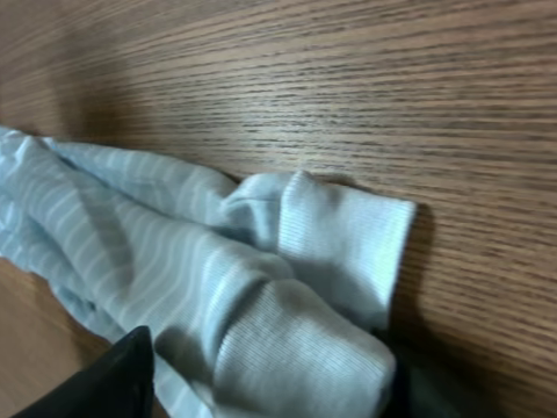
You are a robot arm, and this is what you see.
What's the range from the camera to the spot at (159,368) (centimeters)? About 11.4 cm.
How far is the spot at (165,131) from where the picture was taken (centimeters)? About 15.3 cm.
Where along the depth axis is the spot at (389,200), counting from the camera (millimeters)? About 97 mm.
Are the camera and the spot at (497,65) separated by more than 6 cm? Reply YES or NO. YES.
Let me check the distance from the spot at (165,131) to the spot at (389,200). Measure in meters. About 0.098 m.
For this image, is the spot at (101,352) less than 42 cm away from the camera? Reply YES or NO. YES.
